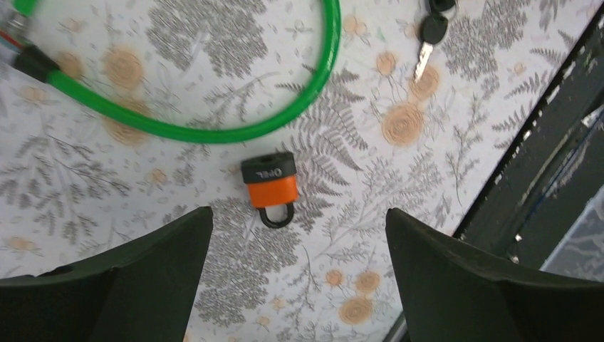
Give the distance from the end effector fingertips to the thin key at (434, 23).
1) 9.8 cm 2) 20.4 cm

2

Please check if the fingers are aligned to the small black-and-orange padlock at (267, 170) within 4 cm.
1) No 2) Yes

1

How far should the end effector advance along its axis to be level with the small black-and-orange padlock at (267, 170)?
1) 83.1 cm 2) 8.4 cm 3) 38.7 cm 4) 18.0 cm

2

